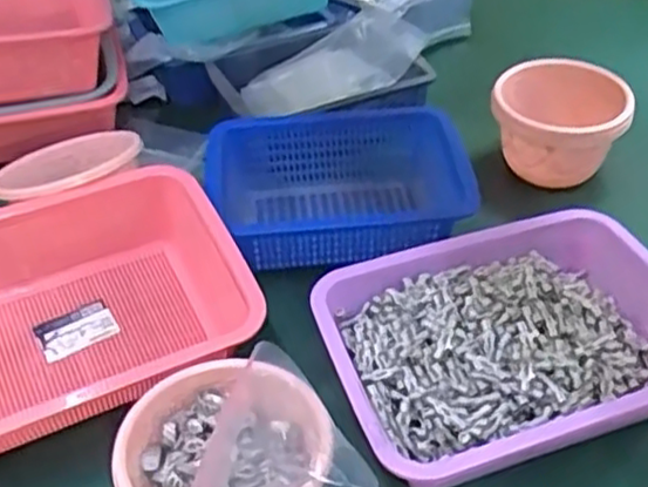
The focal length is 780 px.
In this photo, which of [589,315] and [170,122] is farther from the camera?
[170,122]

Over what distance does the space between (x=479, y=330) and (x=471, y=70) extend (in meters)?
0.610

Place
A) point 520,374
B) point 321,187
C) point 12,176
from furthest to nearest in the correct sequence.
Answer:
1. point 321,187
2. point 12,176
3. point 520,374

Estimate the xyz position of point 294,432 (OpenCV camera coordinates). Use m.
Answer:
(-0.022, 0.145, 0.598)

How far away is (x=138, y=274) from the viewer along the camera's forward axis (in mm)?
787

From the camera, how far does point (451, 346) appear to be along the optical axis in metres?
0.622

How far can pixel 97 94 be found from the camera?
2.965 feet

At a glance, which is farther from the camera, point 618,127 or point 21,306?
point 618,127

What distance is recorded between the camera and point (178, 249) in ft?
2.625

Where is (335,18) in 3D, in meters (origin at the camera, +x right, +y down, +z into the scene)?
(0.016, -0.296, 1.051)

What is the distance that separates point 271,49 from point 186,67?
0.108 metres

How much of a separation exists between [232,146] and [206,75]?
14.9 cm

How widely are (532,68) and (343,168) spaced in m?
0.240

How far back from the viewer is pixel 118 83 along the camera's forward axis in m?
0.912

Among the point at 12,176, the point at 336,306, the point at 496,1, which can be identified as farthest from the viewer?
the point at 496,1

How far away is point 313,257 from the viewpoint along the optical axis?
2.560ft

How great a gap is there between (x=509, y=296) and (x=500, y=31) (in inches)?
24.25

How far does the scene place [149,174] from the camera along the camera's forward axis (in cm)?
75.7

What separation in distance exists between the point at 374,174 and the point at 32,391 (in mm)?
425

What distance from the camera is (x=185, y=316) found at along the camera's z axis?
0.818 meters

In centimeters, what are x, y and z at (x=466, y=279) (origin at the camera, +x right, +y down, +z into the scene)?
(12.5, 3.2, 68.0)

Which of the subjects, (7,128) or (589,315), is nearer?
(589,315)

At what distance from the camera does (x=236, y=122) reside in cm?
85.3
